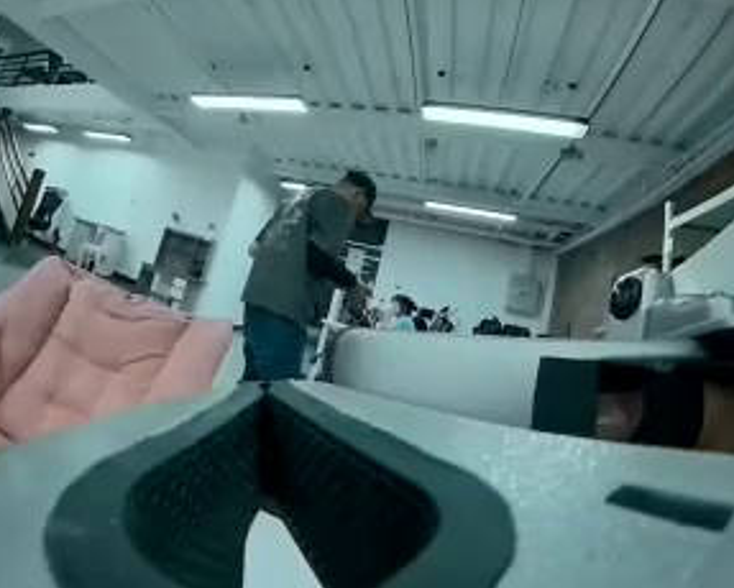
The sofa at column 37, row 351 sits 0.80m from the camera.
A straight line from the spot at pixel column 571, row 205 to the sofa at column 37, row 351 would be 5.86m long.
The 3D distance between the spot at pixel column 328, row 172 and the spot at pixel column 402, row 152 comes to 1.18m.
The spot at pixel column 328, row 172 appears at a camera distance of 5.26m.
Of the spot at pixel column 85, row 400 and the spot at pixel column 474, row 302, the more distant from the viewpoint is the spot at pixel column 474, row 302.
